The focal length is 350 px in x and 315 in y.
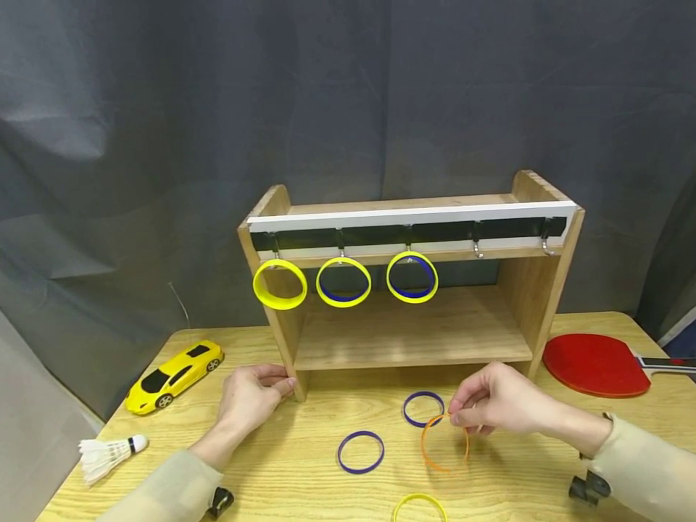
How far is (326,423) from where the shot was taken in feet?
1.895

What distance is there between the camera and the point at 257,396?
0.506 metres

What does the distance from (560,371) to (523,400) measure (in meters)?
0.269

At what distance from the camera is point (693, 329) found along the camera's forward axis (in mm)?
587

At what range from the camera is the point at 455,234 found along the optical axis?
409 mm

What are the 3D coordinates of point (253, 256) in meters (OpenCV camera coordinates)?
(-0.114, -0.006, 0.443)

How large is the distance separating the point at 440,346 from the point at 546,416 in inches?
8.14

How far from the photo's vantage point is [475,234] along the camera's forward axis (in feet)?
1.314

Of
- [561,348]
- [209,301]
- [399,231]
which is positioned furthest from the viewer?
[209,301]

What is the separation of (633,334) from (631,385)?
146 millimetres

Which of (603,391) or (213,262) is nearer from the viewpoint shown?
(603,391)

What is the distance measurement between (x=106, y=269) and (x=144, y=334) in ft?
0.694

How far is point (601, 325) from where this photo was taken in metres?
0.672

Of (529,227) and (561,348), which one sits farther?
(561,348)

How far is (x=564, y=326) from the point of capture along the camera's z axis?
0.683 meters

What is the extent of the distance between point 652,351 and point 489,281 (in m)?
0.314

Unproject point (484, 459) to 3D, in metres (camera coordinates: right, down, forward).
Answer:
(0.194, 0.315, 0.492)

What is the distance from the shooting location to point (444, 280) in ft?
2.183

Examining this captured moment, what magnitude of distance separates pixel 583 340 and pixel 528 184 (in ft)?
1.207

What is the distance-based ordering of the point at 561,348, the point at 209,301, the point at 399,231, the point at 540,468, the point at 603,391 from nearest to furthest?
the point at 399,231, the point at 540,468, the point at 603,391, the point at 561,348, the point at 209,301

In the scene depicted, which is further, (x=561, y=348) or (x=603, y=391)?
(x=561, y=348)

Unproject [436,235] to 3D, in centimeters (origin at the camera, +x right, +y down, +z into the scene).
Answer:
(10.4, -3.3, 41.2)

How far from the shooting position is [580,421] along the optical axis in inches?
13.65
